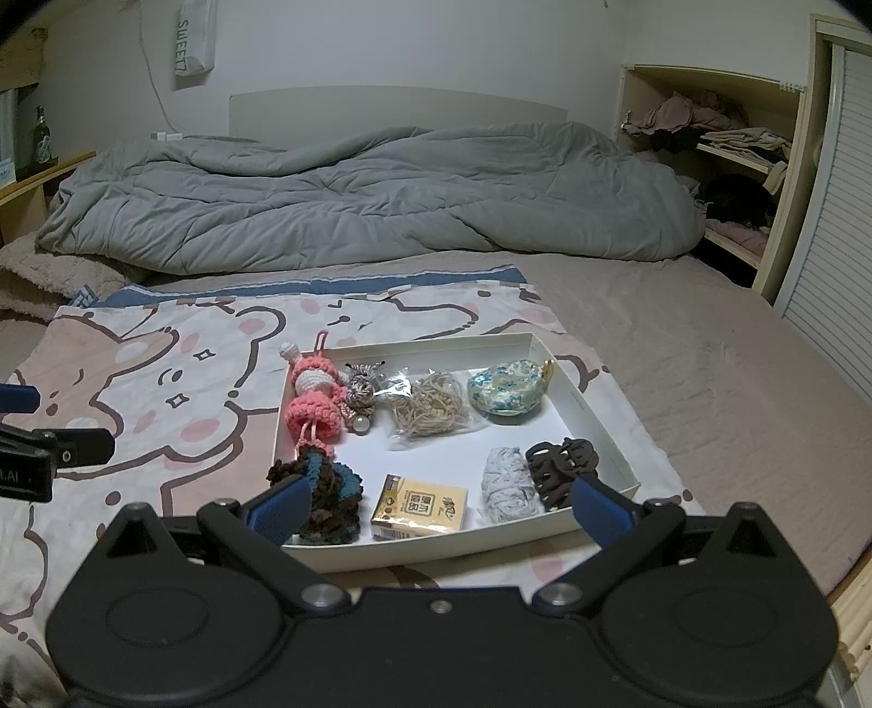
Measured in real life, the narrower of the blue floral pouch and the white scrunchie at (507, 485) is the white scrunchie.
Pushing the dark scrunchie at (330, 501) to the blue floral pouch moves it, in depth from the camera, farther
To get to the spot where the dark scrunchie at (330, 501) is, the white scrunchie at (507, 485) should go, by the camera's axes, 0.144 metres to the left, 0.010 metres down and 0.022 metres back.
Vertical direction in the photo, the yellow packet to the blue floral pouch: up.
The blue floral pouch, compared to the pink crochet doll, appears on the right side in the image.
